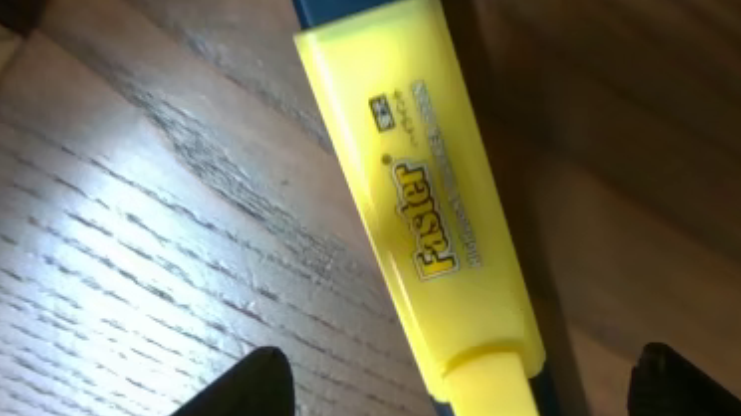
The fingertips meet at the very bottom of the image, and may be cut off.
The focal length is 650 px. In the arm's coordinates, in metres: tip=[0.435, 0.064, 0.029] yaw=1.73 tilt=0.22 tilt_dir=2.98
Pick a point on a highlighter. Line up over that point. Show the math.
Highlighter: at (373, 40)
Going straight down, the gripper lands at: (444, 320)
Offset right in the picture ≈ -0.012 m
Offset up in the picture ≈ 0.051 m
Picture right, in the arm's axes = (cos(yaw), sin(yaw)) = (cos(1.73), sin(1.73)) = (-0.159, 0.987)
Picture up, in the arm's axes = (-sin(yaw), cos(yaw)) = (-0.987, -0.159)
Move = offset right × picture right + offset up × picture up = -0.012 × (-0.159, 0.987) + 0.051 × (-0.987, -0.159) = (-0.048, -0.020) m
Target = tip + move = (0.435, 0.064) + (-0.048, -0.020) = (0.387, 0.044) m
Distance to move = √((-0.048)² + (-0.020)²) = 0.052 m
Lined up to begin with (within 0.02 m)? 0.052 ≥ 0.02, so no
